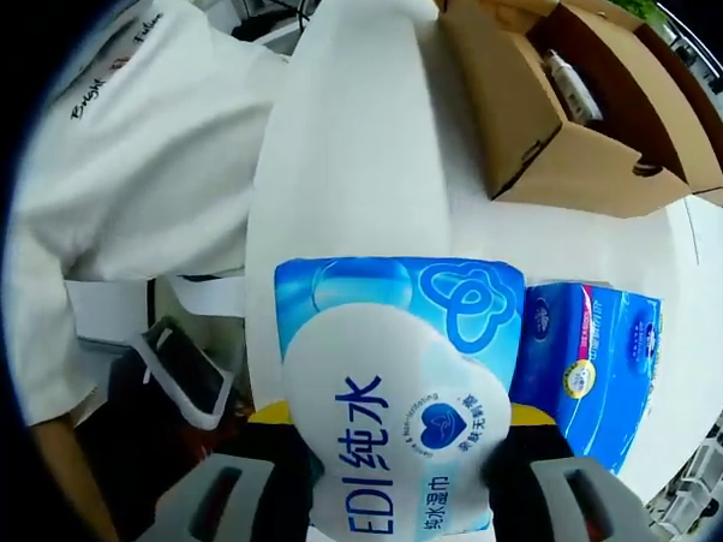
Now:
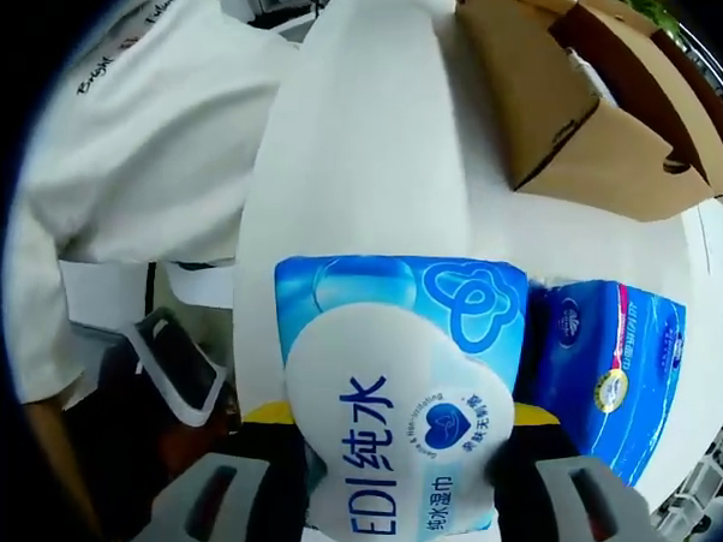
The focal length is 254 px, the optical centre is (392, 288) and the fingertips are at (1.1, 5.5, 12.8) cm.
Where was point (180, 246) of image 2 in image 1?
[185, 262]
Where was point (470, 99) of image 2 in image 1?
[451, 112]
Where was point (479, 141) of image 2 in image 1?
[460, 153]
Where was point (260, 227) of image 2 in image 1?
[263, 236]
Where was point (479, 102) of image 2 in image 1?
[460, 116]
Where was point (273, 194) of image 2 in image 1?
[272, 202]
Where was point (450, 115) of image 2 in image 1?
[432, 129]
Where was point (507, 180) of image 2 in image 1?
[486, 190]
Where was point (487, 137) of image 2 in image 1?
[467, 150]
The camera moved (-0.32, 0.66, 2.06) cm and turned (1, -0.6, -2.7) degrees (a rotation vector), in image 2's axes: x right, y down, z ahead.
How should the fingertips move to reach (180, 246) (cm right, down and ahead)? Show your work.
Match in image 1: (185, 262)
Lens distortion: too large to triangulate
Estimated depth ≈ 19.0 cm
Right of the camera ≈ -21.8 cm
Down from the camera ≈ -4.3 cm
Offset = (right, down, depth) - fingertips = (-21.8, -4.3, 19.0) - (1.1, 5.5, 12.8) = (-22.9, -9.8, 6.2) cm
Is that point where the fingertips would close? no
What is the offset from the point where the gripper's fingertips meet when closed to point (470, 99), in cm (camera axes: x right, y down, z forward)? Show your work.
Match in image 1: (451, 112)
Lens distortion: too large to triangulate
Estimated depth ≈ 14.8 cm
Right of the camera ≈ 6.0 cm
Down from the camera ≈ -14.6 cm
Offset = (right, down, depth) - fingertips = (6.0, -14.6, 14.8) - (1.1, 5.5, 12.8) = (4.9, -20.1, 2.0) cm
Is that point where the fingertips would close? no
